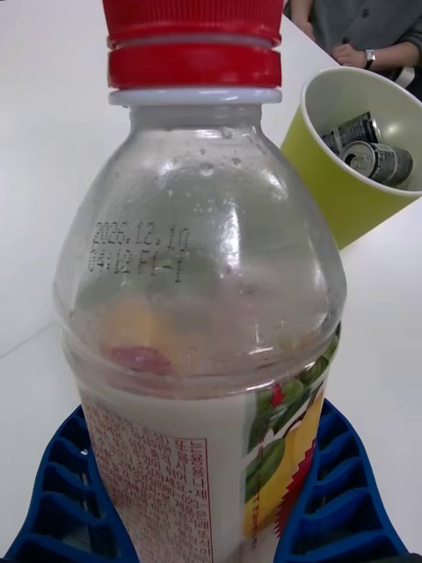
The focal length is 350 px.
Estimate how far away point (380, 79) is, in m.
0.46
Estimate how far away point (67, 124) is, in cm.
57.7
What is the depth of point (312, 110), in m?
0.47
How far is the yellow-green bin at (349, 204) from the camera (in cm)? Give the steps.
Physical size ≈ 19.7 cm
Opposite edges: (319, 74), (400, 209)
Size in pixels = √((400 - 319)² + (209 - 74)²) = 157 px
Depth = focal length × physical size / size in pixels = 350 × 19.7 / 157 = 43.9 cm
